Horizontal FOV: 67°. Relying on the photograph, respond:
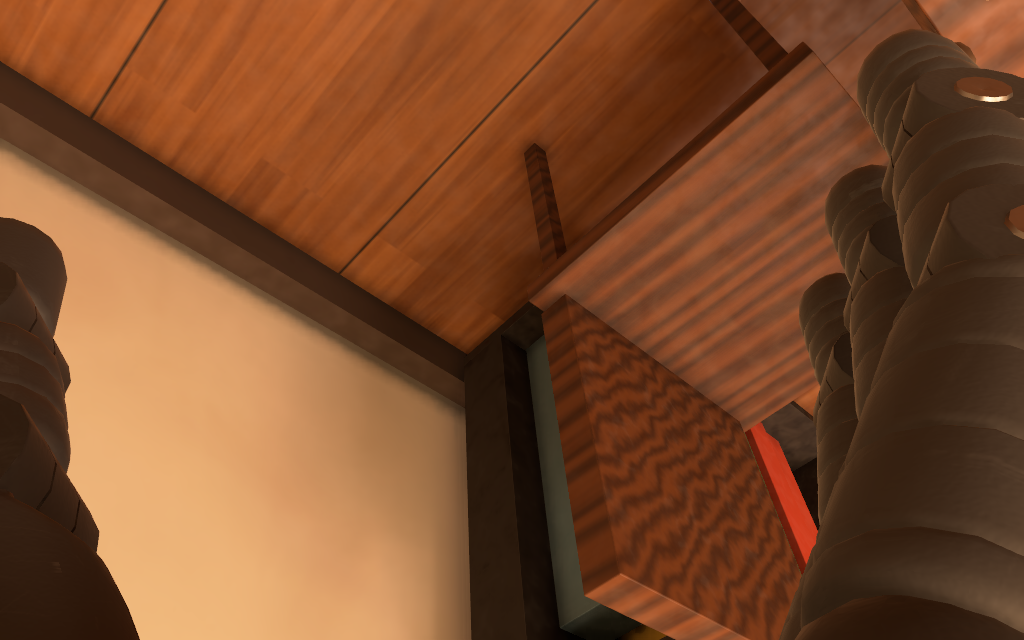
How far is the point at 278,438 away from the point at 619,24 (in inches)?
35.83

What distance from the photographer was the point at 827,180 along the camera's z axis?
3.302 feet

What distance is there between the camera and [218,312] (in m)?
1.394

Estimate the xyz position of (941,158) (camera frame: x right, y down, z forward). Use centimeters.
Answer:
(4.9, -1.9, 8.8)

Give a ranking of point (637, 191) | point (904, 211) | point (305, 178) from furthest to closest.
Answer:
point (305, 178) > point (637, 191) > point (904, 211)

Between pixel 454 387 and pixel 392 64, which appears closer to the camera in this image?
pixel 392 64

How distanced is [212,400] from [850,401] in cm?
126.5

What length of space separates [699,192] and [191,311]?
88.8 cm

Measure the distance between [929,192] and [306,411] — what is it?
1387mm

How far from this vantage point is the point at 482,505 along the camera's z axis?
1.355 meters

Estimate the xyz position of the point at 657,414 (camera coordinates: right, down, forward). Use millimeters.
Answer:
(200, 130, 1059)

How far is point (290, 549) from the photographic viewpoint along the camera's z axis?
1186 millimetres

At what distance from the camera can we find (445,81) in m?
1.351

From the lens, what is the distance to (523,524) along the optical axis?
126.7 cm

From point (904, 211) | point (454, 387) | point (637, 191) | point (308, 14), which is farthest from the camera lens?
point (454, 387)

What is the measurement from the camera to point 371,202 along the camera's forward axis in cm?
149.4

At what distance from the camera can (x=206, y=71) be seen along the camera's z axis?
1312 mm

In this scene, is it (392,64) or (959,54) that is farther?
(392,64)

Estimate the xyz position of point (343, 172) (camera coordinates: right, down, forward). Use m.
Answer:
(-0.317, -0.277, 1.449)

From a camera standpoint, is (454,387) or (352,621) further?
(454,387)

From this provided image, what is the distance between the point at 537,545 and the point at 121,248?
86.7 cm

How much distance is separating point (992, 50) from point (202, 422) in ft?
3.687

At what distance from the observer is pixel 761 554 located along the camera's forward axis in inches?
39.96
